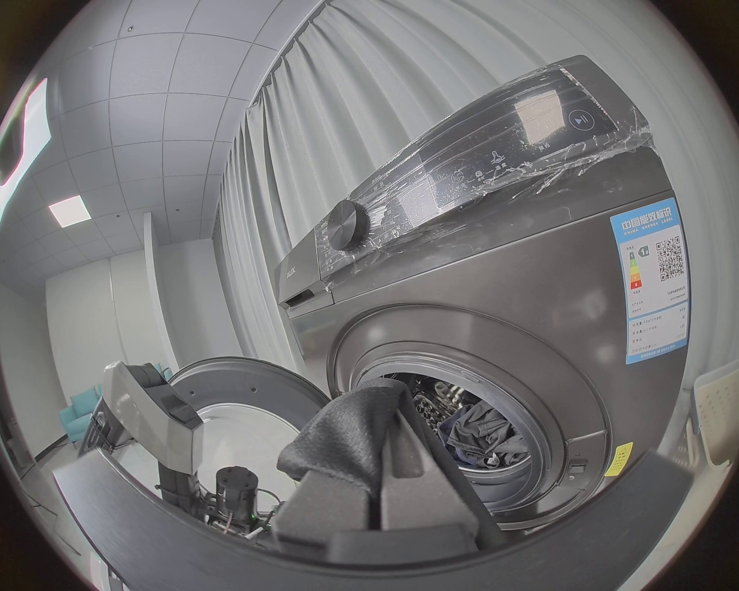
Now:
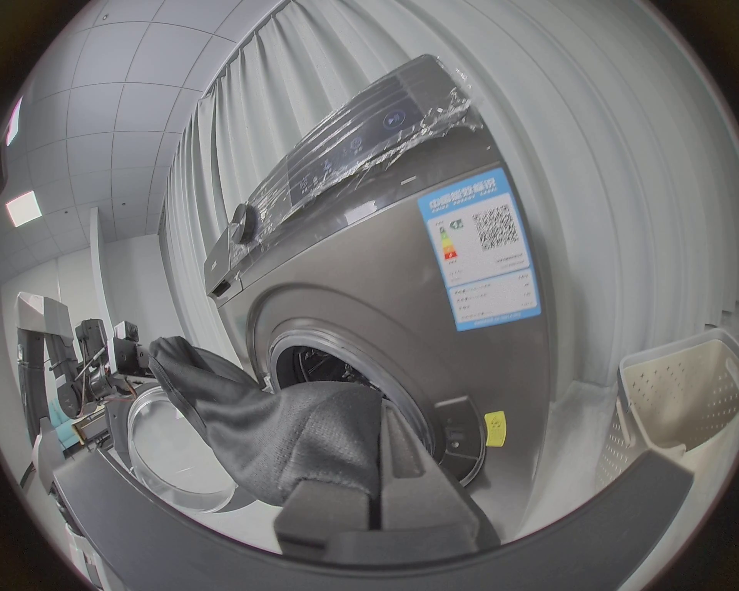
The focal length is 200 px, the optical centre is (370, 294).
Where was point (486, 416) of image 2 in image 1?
[618, 448]
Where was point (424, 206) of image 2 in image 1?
[617, 226]
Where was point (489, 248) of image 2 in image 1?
[664, 279]
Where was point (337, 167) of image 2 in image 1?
[516, 163]
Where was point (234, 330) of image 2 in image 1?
[311, 345]
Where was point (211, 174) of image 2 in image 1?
[267, 180]
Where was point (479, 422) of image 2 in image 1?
[609, 454]
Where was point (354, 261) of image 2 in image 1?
[527, 282]
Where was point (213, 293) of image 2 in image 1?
[285, 303]
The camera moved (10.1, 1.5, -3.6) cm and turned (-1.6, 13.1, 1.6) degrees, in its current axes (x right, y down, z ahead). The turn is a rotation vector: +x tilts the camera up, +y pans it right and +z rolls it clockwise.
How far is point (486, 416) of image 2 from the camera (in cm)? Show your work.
Match in image 1: (618, 448)
Lens distortion: too large to triangulate
Depth ≈ 16.3 cm
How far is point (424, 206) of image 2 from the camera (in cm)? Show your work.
Match in image 1: (617, 226)
Lens distortion: too large to triangulate
Depth ≈ 14.2 cm
